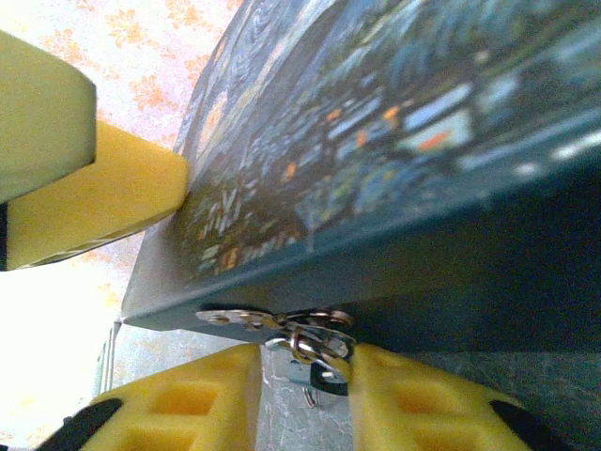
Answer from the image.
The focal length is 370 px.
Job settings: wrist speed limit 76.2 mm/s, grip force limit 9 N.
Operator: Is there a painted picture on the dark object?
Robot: Yes, there is
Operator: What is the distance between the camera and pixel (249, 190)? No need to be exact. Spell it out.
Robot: Eight centimetres
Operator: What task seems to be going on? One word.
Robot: Latching
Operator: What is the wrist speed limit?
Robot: The wrist speed limit is 76.2 mm/s.
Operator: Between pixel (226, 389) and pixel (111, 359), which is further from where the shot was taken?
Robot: Pixel (111, 359)
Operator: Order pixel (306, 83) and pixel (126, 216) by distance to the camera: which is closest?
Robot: Pixel (306, 83)
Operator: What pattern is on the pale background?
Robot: Orange floral pattern
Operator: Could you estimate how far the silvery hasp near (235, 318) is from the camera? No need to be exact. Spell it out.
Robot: Eight centimetres
